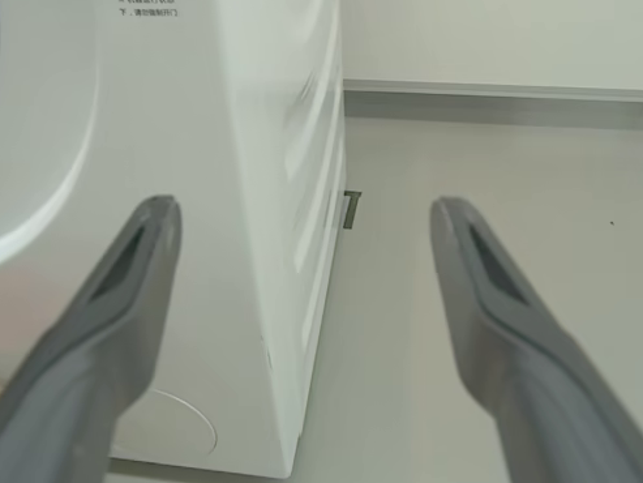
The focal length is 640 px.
Between the point at 455,221 and the point at 22,122, the one that comes first in depth is the point at 455,221.
Comparing the point at 425,368 with the point at 265,407, the nearer to the camera is the point at 265,407.
In camera coordinates, the point at 221,263 has a depth of 37.8 cm.
The point at 55,45 sits 31.7 cm from the camera.
The range from the camera to the point at 191,453 is 51.4 cm.
